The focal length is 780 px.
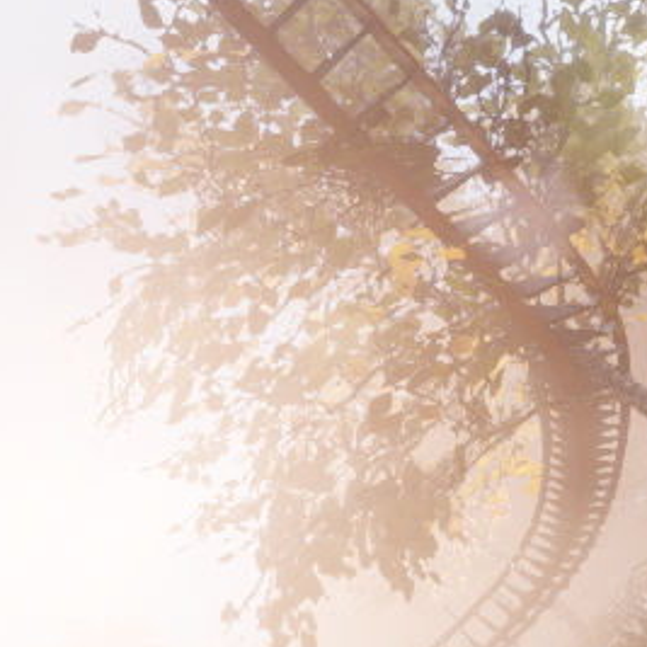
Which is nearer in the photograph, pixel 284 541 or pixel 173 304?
pixel 284 541

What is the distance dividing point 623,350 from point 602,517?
11.9 meters

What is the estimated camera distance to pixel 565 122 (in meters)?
14.8

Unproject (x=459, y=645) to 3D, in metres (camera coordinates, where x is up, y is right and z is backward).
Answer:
(-29.22, 12.76, -71.22)

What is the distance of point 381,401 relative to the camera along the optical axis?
12.9 metres

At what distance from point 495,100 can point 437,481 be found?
786 centimetres

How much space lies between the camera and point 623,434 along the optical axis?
782 inches

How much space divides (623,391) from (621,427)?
364 centimetres

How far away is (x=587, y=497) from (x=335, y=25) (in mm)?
15969

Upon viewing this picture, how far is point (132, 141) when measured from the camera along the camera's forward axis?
656 inches

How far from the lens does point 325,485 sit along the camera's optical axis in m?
17.2

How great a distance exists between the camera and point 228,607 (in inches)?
658

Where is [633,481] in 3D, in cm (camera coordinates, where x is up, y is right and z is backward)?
(-1199, 2395, -5759)

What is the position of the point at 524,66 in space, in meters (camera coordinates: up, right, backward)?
(4.97, 3.92, -14.36)

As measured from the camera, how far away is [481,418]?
14.7 meters

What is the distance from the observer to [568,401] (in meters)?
15.8

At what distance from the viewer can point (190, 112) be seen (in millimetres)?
13524

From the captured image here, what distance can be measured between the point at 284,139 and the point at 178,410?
6.31 m

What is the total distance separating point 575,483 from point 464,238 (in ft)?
39.1
